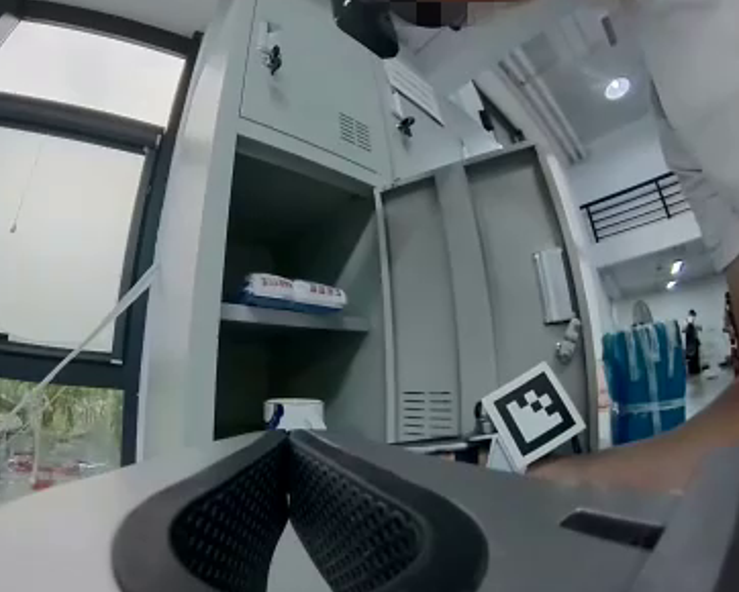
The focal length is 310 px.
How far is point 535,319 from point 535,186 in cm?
17.3

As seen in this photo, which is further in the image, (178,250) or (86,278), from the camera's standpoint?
(86,278)

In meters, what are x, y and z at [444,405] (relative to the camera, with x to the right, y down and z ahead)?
(0.099, 0.139, 0.398)

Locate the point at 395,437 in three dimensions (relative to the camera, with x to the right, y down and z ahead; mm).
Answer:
(41, 195, 418)

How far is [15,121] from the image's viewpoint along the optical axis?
48.6cm

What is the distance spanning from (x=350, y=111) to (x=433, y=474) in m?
0.563

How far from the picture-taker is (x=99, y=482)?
0.053 meters

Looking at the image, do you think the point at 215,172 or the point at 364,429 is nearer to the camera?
the point at 215,172

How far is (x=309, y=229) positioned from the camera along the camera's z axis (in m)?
0.655

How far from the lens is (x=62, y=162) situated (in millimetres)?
613

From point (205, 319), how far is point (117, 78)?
133.1 centimetres

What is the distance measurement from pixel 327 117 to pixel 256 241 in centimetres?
36.4

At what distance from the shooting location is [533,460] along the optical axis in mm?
230

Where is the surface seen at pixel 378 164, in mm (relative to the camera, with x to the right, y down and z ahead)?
(23, -227, 518)

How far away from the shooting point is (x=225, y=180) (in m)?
0.309

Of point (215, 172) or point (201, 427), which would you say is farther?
point (215, 172)

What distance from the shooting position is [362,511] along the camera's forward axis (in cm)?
7.4

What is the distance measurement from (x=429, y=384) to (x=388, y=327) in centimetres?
9.5

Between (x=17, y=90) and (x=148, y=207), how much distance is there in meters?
0.762

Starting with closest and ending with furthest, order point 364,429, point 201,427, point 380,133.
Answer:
point 201,427
point 364,429
point 380,133

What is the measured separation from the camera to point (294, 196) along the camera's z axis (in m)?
0.502

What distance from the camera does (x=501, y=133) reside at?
4485mm

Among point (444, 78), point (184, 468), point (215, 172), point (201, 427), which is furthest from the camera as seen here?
point (444, 78)
